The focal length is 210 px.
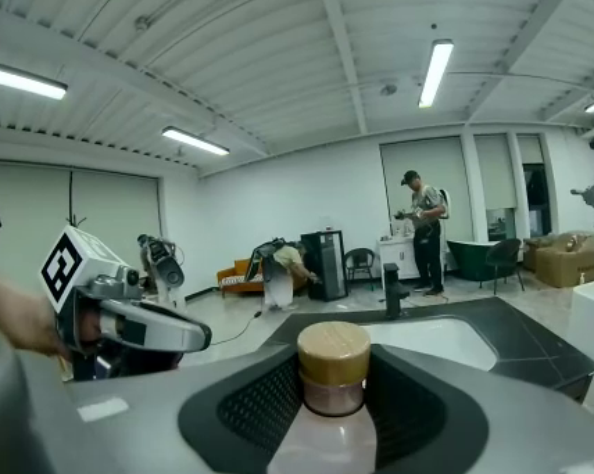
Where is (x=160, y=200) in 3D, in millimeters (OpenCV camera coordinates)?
(-2771, -736, 4019)

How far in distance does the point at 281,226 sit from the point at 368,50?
3.178 meters

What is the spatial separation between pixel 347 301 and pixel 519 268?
306.9cm

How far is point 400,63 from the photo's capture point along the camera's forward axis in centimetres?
175.8

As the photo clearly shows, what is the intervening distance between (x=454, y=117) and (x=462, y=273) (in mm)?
2682

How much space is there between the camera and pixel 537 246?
185.9 centimetres

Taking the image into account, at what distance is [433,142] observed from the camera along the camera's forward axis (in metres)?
3.121

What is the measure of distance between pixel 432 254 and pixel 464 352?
244.9cm

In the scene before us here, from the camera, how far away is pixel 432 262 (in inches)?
95.10

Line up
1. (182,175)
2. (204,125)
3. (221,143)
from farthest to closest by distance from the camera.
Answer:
(182,175) > (221,143) > (204,125)

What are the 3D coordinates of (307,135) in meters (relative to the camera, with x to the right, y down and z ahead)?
(0.142, -1.861, 3.659)

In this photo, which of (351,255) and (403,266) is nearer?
(403,266)

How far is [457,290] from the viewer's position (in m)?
2.307

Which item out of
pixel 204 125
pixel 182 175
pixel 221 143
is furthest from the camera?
pixel 182 175

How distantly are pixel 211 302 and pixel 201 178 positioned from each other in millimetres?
2822

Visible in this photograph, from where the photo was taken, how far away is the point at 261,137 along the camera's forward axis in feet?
11.921

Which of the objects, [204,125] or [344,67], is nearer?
[344,67]

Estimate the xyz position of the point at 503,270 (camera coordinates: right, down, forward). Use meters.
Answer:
(2.931, 0.485, 2.115)

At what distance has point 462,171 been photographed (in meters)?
2.965

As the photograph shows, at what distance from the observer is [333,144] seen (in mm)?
3700

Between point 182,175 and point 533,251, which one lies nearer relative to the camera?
point 533,251

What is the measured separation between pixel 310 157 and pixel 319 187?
24.75 inches

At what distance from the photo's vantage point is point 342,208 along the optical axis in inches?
145.96
